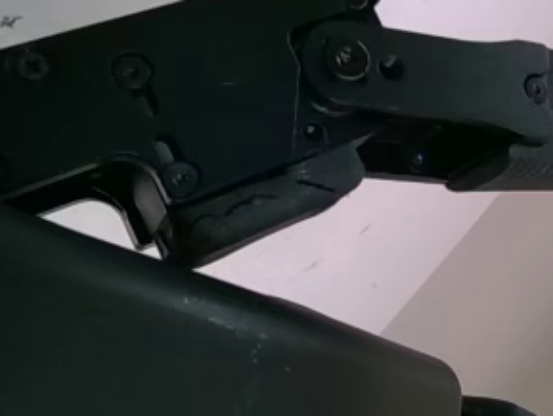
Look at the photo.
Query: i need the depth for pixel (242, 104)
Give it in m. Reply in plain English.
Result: It's roughly 0.082 m from the lens.
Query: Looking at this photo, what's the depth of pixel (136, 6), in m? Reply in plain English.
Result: Estimated at 0.277 m.
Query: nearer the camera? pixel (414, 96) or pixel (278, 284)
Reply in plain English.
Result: pixel (414, 96)
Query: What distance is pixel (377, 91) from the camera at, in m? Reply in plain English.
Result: Depth: 0.085 m.
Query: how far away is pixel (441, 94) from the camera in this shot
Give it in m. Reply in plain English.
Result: 0.087 m from the camera.
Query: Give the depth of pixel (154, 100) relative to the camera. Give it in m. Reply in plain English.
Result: Maybe 0.080 m.
